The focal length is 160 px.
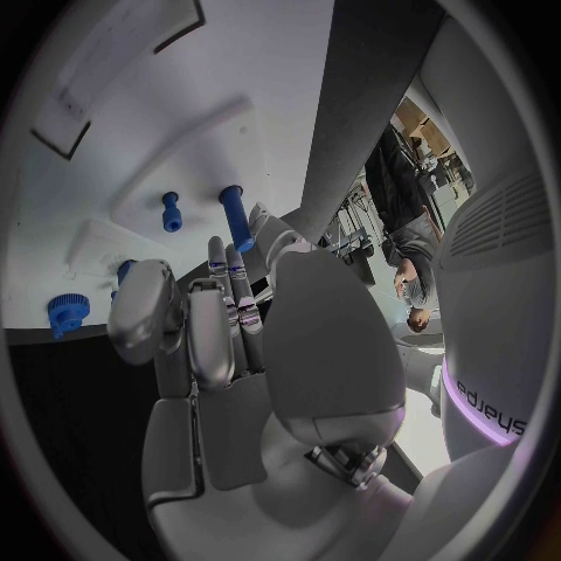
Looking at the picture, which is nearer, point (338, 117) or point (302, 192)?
point (338, 117)

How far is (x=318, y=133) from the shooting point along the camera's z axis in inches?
4.72

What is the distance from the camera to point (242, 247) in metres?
0.119

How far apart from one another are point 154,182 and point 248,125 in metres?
0.067

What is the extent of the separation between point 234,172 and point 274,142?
3.7cm

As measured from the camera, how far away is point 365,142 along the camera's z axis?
0.151 m

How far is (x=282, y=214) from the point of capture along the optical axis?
0.229 m

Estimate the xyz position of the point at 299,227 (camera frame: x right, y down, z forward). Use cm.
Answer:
(5.0, -9.0, 32.5)

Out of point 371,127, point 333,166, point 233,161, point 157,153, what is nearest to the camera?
point 157,153

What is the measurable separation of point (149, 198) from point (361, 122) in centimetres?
20.1

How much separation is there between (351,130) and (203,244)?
0.201m

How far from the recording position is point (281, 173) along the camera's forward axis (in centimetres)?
14.5

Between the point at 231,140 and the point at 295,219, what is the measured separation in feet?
0.659

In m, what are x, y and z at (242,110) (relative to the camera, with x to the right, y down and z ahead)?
(-0.020, -0.080, 0.071)

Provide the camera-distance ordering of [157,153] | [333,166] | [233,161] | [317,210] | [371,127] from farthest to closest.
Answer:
[317,210] → [333,166] → [371,127] → [233,161] → [157,153]

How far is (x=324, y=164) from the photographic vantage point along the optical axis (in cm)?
16.6

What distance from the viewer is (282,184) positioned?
0.162 m

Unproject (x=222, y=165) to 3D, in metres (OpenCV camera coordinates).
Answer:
(-0.038, -0.065, 0.097)

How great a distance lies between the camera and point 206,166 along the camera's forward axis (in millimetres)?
90

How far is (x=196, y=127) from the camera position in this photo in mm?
66

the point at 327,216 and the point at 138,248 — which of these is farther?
the point at 327,216

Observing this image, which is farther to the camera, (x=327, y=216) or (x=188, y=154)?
(x=327, y=216)

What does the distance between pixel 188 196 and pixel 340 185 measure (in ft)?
0.756
